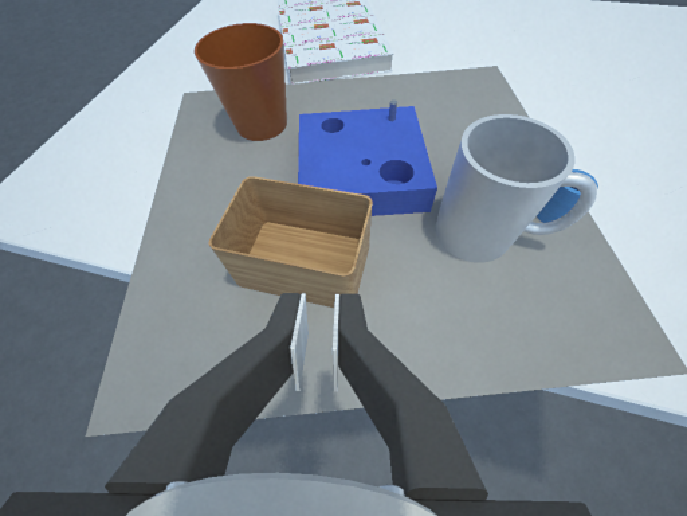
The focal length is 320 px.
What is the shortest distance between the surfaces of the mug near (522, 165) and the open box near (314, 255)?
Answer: about 0.063 meters
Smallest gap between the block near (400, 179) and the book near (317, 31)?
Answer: about 0.118 meters
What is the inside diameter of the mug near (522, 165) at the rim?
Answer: about 0.066 meters
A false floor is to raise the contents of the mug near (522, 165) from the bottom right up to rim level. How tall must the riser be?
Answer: about 0.096 meters
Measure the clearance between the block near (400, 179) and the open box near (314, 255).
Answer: about 0.009 meters
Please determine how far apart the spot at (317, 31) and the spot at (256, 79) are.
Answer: about 0.229 meters
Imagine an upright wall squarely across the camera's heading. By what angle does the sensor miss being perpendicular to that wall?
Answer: about 31 deg
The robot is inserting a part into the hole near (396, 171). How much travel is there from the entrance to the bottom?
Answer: about 0.028 meters
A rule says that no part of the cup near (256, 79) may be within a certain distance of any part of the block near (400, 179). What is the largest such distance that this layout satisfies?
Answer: about 0.026 meters
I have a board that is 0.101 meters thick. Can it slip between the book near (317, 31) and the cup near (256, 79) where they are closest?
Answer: no
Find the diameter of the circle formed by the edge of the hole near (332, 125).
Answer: about 0.025 meters
